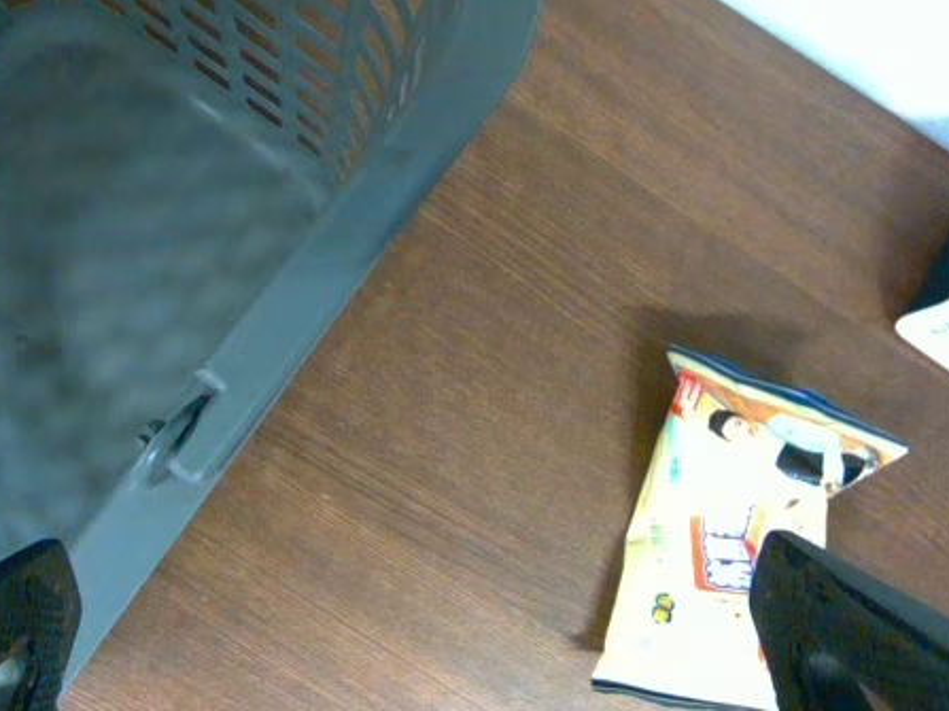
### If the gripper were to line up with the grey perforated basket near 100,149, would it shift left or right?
Left.

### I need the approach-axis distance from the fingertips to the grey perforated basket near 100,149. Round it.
33 cm.

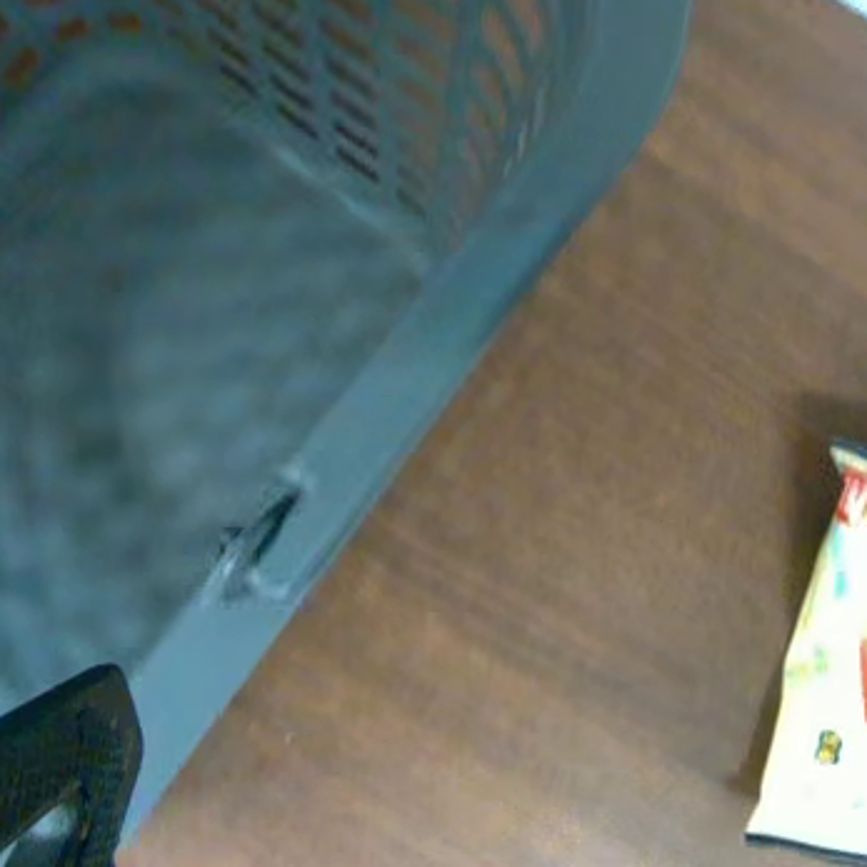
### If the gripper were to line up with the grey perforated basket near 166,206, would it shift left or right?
Left.

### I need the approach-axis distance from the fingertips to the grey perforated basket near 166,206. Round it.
33 cm.

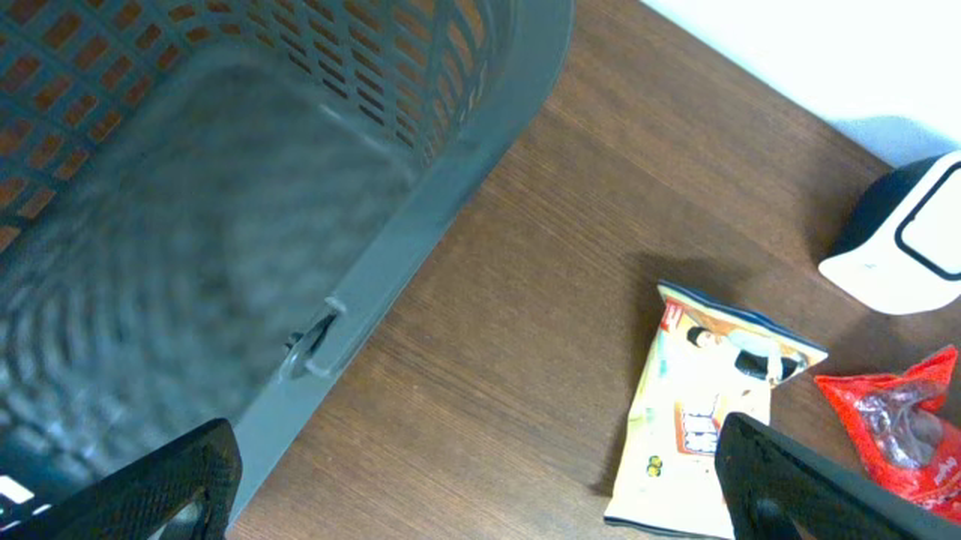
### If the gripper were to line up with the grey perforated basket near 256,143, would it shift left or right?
Left.

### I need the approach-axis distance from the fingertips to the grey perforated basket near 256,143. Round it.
33 cm.

